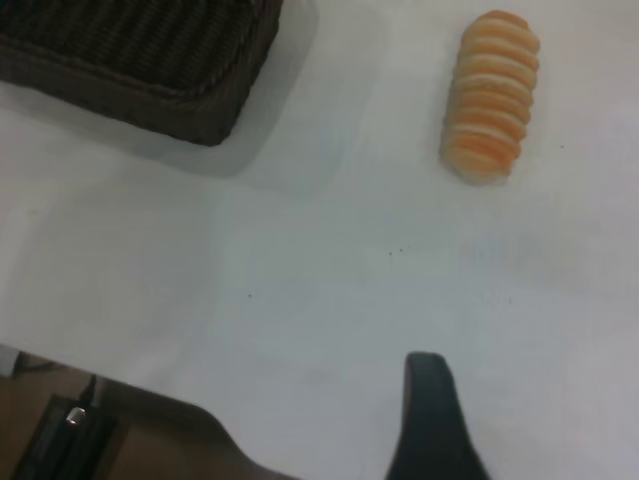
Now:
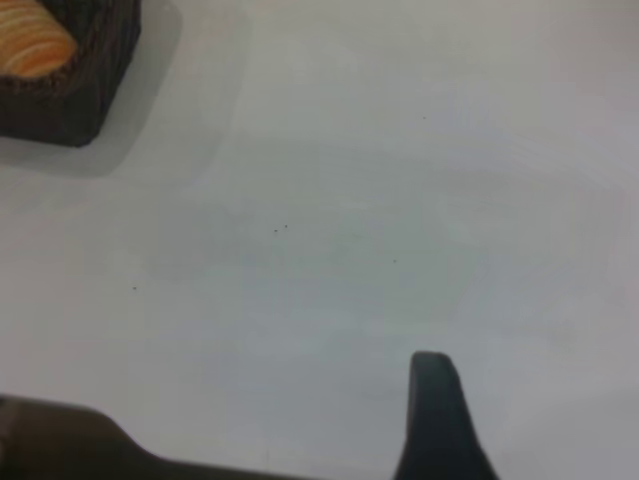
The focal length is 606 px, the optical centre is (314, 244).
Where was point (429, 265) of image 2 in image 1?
[549, 306]
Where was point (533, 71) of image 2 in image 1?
out of view
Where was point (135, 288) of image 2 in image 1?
[252, 293]
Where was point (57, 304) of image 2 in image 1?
[181, 300]
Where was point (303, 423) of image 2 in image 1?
hidden
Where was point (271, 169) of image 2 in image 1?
[393, 185]
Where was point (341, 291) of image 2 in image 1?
[452, 322]
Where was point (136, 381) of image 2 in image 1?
[246, 384]
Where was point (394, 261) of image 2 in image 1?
[511, 297]
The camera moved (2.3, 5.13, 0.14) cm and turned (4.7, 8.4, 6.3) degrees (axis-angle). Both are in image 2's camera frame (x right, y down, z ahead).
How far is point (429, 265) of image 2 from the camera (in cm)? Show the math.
Match in image 1: (549, 306)
Lens distortion: small
With the camera's turn undone = (549, 306) rotated by (-4.7, -8.4, -6.3) degrees = (461, 332)
Disparity in y = 332 - 265 = 67 px
Pixels from centre = 332 - 244 = 88 px
Depth = (focal length * move down - pixels from centre * move ahead) / disparity = (606 * 5.13 - 88 * 0.14) / 67 = (3108.78 - 12.32) / 67 = 3096.46 / 67 = 46.2 cm
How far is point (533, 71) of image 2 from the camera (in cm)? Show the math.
Match in image 1: out of view, so can't triangulate
Depth by eye ~ 54.9 cm
